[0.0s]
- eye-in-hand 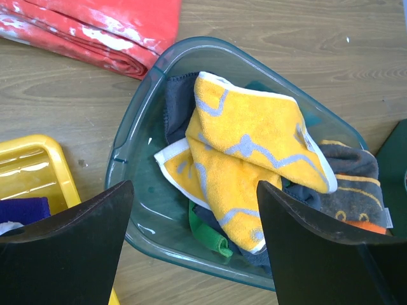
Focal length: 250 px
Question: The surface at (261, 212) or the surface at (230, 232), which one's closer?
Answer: the surface at (261, 212)

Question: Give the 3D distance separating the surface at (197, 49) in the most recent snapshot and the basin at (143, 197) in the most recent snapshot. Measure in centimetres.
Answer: about 19.2 centimetres

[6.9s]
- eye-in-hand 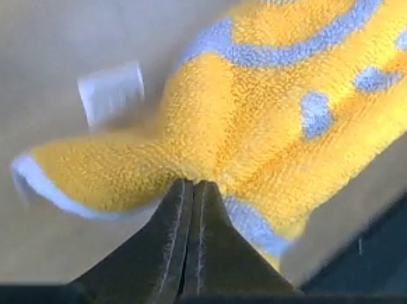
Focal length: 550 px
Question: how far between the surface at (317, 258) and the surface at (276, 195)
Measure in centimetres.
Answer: about 30.2 centimetres

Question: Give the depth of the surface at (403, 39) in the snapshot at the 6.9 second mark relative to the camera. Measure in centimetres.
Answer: about 16.2 centimetres

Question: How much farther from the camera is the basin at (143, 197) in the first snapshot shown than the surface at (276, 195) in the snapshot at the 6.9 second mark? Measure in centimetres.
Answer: 16.9 centimetres

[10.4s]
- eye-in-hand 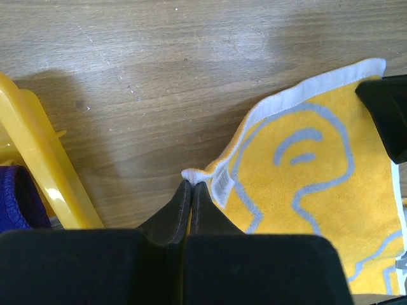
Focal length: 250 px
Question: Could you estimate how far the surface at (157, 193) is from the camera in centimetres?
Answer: about 22.6 centimetres

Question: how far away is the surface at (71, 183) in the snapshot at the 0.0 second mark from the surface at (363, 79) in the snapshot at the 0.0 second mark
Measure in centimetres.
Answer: about 57.6 centimetres

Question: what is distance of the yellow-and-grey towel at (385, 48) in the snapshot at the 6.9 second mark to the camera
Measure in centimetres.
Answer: about 16.2 centimetres

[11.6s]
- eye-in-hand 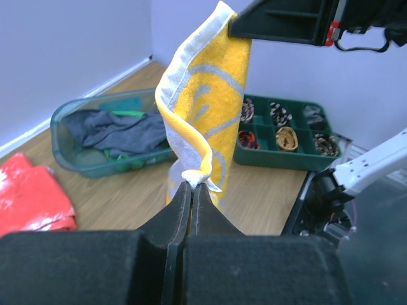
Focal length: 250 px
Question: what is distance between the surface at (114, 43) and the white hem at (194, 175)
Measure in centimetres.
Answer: about 83.8 centimetres

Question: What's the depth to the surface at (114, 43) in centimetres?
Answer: about 82.6 centimetres

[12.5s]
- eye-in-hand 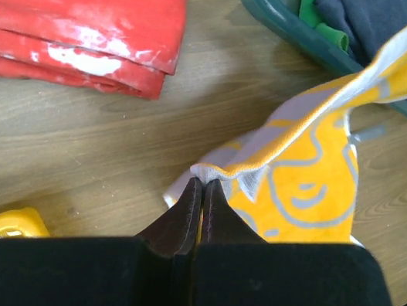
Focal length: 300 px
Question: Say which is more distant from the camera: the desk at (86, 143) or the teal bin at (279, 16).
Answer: the desk

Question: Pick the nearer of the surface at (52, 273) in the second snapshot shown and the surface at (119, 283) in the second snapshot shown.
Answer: the surface at (119, 283) in the second snapshot shown

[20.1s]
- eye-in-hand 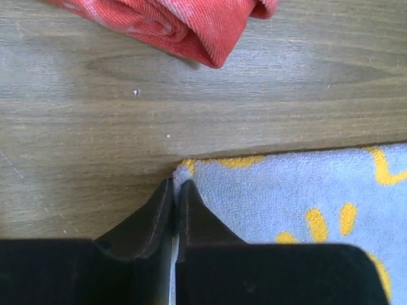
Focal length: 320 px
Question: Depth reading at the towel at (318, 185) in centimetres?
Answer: about 17.3 centimetres

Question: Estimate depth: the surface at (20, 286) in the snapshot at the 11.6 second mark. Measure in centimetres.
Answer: about 2.9 centimetres

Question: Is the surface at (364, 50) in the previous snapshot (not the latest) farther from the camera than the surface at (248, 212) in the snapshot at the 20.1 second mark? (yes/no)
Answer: yes

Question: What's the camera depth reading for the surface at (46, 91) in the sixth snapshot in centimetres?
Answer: about 12.8 centimetres

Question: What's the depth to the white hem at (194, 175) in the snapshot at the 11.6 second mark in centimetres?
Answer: about 14.3 centimetres

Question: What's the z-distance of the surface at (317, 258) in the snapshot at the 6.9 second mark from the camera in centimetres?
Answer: about 43.8 centimetres

